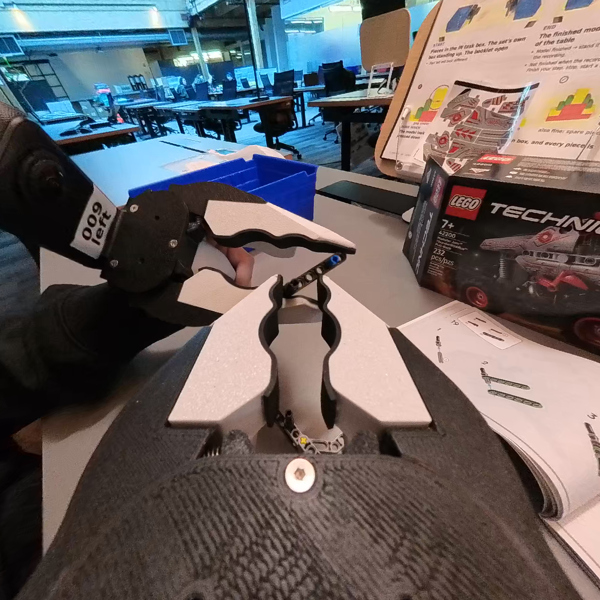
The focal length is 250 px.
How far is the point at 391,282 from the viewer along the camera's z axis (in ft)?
1.158

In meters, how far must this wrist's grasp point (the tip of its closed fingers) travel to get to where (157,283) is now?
0.089

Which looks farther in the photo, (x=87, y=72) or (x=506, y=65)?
(x=87, y=72)

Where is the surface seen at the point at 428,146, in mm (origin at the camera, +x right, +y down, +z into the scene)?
(187, -224, 366)

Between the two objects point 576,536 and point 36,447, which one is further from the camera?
point 36,447

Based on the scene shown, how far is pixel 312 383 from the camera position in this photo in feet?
0.817

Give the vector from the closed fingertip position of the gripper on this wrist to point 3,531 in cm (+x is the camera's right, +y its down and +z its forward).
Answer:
(-20.7, 17.6, 2.3)

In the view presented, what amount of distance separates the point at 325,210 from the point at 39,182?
0.500 m

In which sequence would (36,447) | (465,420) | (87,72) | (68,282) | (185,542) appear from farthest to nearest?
(87,72), (68,282), (36,447), (465,420), (185,542)

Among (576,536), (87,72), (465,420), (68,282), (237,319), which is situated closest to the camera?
(465,420)

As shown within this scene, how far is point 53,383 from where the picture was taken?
0.755 ft

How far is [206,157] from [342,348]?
0.989 meters

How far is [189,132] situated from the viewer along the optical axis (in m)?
4.671

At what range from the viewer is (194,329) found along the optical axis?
1.052 ft

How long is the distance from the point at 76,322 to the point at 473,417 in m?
0.288

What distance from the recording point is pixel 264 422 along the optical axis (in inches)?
3.00

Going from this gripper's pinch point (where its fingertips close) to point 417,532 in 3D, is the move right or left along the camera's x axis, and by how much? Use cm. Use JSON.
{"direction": "right", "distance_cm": 2.0}

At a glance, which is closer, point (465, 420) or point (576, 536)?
point (465, 420)

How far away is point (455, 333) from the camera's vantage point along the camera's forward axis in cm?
27.6

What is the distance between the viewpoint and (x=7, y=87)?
3.929 metres

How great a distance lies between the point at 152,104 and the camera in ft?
14.936

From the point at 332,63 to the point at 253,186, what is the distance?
459.1 cm

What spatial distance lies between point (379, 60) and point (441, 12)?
1668 millimetres

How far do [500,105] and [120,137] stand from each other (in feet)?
10.349

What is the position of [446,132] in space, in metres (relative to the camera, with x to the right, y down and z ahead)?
(0.207, -0.236, 0.354)

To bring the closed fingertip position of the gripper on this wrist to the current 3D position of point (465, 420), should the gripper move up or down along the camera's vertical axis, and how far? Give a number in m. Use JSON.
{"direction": "down", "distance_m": 0.045}

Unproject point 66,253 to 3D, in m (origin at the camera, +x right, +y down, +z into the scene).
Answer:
(-0.131, -0.026, 0.141)
